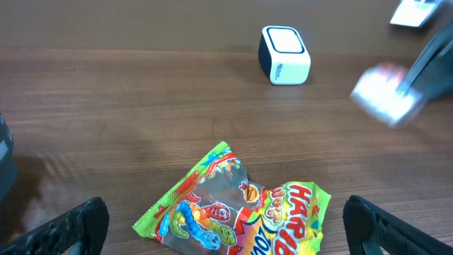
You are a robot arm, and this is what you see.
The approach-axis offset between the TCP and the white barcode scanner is forty-one centimetres.
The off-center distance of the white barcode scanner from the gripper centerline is eleven centimetres right.
